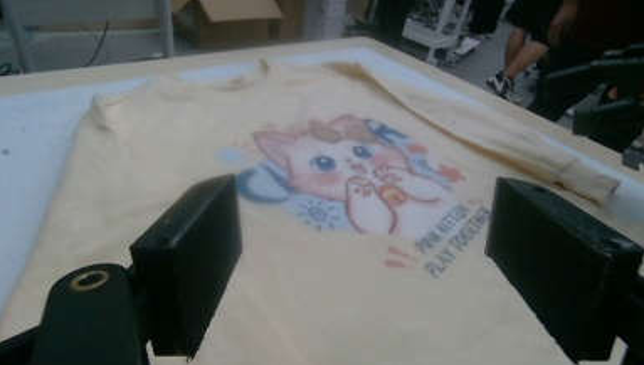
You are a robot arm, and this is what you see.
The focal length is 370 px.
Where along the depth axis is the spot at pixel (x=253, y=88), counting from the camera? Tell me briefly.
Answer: Somewhere near 16.5 inches.
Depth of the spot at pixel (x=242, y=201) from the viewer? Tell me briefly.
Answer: Looks like 10.9 inches.
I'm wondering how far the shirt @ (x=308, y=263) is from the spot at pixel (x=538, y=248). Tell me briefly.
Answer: Around 6.8 inches.
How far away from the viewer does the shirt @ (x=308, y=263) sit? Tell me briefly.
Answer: That's 9.4 inches.
